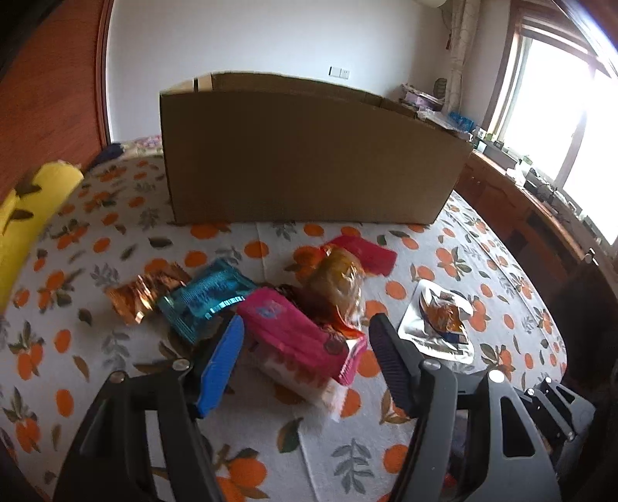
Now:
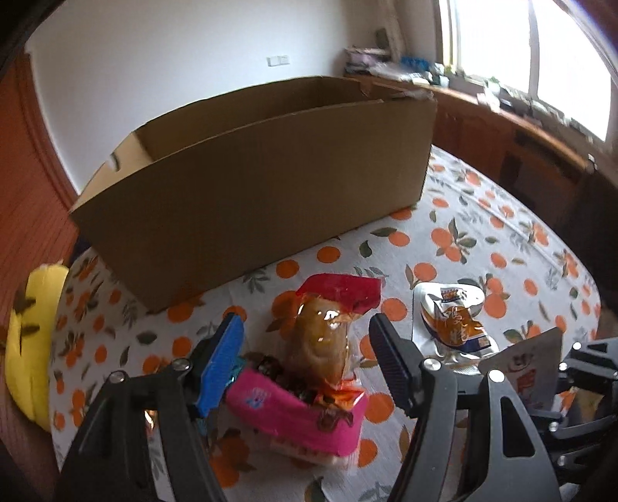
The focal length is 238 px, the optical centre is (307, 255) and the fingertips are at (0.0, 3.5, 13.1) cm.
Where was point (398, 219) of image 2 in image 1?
[412, 229]
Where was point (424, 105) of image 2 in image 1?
[463, 145]
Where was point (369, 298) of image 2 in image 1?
[383, 265]
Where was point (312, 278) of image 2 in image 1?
[338, 239]
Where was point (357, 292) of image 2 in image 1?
[375, 258]
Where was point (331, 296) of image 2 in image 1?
[354, 252]
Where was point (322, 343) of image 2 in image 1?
[343, 279]
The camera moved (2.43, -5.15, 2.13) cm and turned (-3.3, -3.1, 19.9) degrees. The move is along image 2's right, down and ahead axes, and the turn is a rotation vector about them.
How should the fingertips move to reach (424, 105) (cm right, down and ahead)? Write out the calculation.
In image 1: (463, 145)
Lens distortion: too large to triangulate
Depth: about 15.4 cm
Right of the camera: about 10.0 cm
Down from the camera: about -12.8 cm
From the fingertips = (right, down, depth) - fingertips = (10.0, -12.8, 15.4) - (0.0, 3.5, 13.1) = (10.0, -16.3, 2.3) cm
Would closing now pinch that exact spot? no
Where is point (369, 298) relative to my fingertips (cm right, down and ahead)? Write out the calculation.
In image 1: (383, 265)
Lens distortion: small
With the camera's turn undone = (383, 265) rotated by (3.3, 3.1, -19.9) degrees = (394, 222)
Shift in y = 222 - 298 = -76 px
Pixels from centre = 222 - 255 = -33 px
Depth = (focal length * move down - pixels from centre * move ahead) / shift = (238 * (-5.15) - (-33) * 2.13) / (-76) = (-1225.7 - (-70.29)) / (-76) = -1155.41 / (-76) = 15.2 cm
Right of the camera = (x - centre x) * depth / focal length = (369 - 307) * 15.2 / 238 = 4.0 cm
Down from the camera = (y - centre y) * depth / focal length = (298 - 255) * 15.2 / 238 = 2.7 cm
From the fingertips = (right, down, depth) - fingertips = (4.0, 2.7, 15.2) - (0.0, 3.5, 13.1) = (4.0, -0.8, 2.1) cm
Would closing now pinch that exact spot? no
